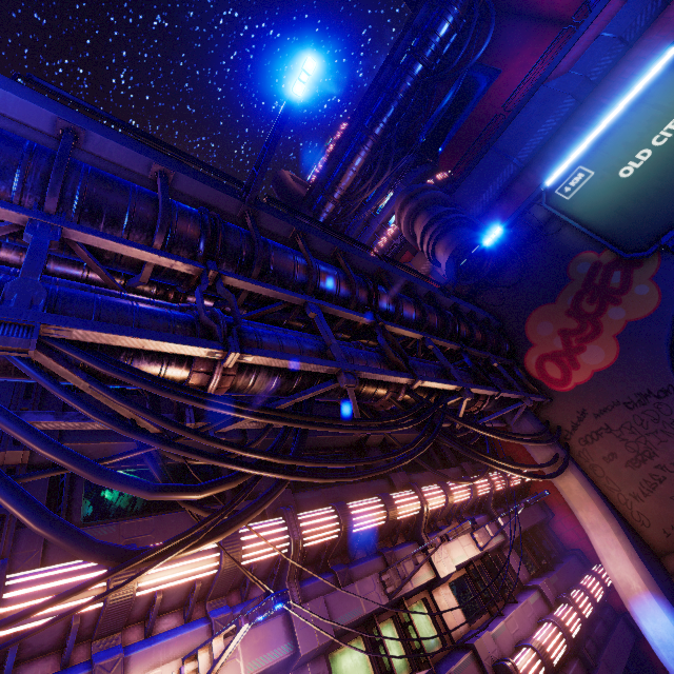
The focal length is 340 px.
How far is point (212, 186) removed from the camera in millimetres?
7629

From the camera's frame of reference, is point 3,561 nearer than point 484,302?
Yes

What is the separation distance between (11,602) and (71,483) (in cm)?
250

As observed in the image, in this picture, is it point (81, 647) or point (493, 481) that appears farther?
point (493, 481)

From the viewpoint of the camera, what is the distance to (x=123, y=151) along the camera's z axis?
21.4ft

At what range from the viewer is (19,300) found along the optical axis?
387cm

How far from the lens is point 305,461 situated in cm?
554

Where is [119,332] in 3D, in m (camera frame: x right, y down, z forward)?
(-2.79, -0.06, 4.32)

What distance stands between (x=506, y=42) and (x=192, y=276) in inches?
1670

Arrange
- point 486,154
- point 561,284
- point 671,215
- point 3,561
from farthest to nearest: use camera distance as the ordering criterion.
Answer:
point 486,154 > point 561,284 > point 671,215 > point 3,561

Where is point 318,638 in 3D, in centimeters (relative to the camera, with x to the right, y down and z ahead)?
(-37, 612, 684)

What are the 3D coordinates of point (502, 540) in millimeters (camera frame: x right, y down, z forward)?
(6352, 7804, 12906)

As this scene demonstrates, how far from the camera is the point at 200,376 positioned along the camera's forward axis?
5.56 meters

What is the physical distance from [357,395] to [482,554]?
883 cm

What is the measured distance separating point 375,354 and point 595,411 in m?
11.8

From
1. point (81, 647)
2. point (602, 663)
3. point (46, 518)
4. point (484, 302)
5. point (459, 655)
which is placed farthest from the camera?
point (484, 302)

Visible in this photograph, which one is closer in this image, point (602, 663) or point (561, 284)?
point (602, 663)

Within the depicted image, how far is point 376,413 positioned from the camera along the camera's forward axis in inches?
394

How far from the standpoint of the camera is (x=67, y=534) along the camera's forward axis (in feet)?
11.2

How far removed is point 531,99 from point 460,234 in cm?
1174

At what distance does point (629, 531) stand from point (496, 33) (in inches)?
1715

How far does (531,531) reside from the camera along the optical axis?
1548cm

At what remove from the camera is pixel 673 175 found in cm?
1342
